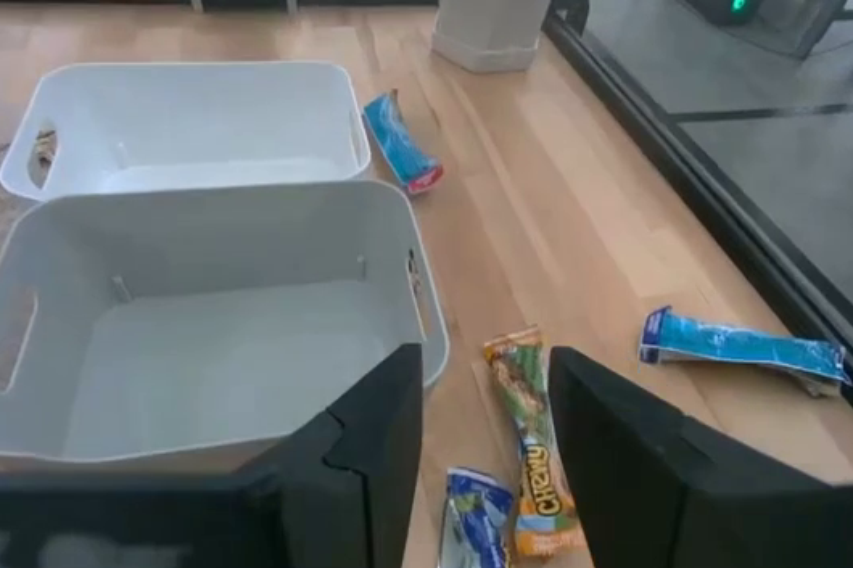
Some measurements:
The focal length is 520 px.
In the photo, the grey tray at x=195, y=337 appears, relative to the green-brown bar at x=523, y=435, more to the left.
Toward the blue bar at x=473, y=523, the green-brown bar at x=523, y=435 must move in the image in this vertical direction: down.
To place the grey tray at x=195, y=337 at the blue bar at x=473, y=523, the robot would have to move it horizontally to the right in the image.
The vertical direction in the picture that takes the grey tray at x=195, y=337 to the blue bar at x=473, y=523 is down.
